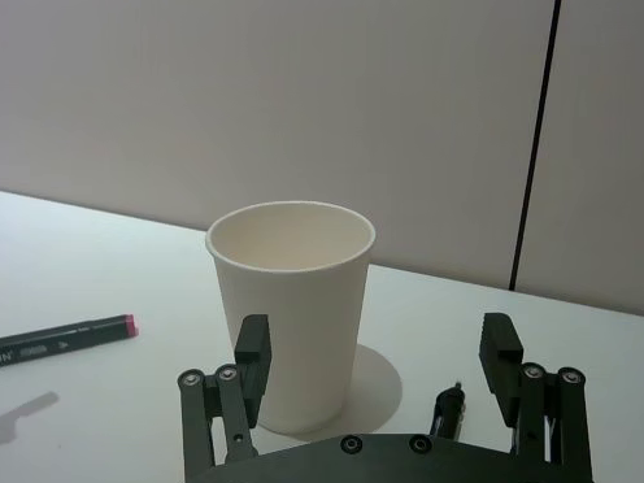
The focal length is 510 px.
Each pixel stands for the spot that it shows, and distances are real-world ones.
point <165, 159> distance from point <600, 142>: 0.40 m.
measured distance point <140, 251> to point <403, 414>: 0.31 m.
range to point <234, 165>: 0.50 m.
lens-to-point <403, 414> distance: 0.30 m.
